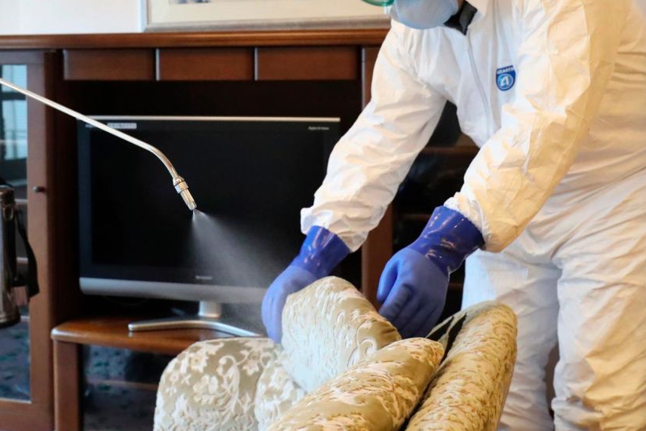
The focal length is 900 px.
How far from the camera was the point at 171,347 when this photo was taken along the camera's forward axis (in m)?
2.81

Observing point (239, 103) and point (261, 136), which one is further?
point (239, 103)

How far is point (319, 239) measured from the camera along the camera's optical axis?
203 centimetres

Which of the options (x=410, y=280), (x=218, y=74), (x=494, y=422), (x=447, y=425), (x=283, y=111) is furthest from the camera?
(x=283, y=111)

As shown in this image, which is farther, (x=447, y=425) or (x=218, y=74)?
(x=218, y=74)

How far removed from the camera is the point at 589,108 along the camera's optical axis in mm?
1690

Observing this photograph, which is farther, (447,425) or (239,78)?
(239,78)

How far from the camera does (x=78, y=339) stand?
2881 mm

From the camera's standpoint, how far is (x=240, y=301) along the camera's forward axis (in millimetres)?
2917

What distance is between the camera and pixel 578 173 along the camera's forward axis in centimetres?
191

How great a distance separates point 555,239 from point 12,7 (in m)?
2.52

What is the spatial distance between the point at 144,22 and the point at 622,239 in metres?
1.97

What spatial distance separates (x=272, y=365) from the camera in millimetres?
2032

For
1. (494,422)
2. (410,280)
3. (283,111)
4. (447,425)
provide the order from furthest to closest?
(283,111) → (410,280) → (494,422) → (447,425)

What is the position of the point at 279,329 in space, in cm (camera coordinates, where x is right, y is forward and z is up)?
(-10, 198, -24)

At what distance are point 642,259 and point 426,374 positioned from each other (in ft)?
2.51

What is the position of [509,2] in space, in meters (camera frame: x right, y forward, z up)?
(0.38, 1.85, 0.44)

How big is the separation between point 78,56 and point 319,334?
155 centimetres

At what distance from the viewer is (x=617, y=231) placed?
1.90 metres

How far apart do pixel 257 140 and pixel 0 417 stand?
51.1 inches

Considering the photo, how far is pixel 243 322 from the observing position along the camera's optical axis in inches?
117

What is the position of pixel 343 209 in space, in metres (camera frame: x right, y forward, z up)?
(0.04, 2.05, 0.02)

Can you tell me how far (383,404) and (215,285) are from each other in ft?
6.05
